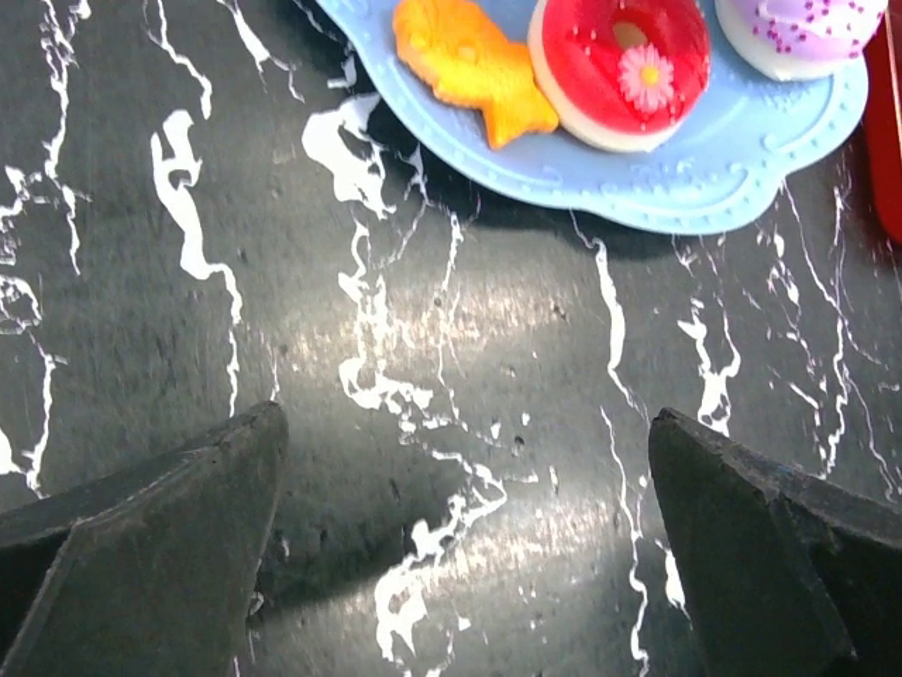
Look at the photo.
**Question:** How far does the hand need to go straight ahead to be even with the orange cookie?
**Answer:** I'd say 0.118 m.

**Question:** Work out how far left or right the orange cookie is from the claw.
**Answer:** I'd say 0.004 m to the left.

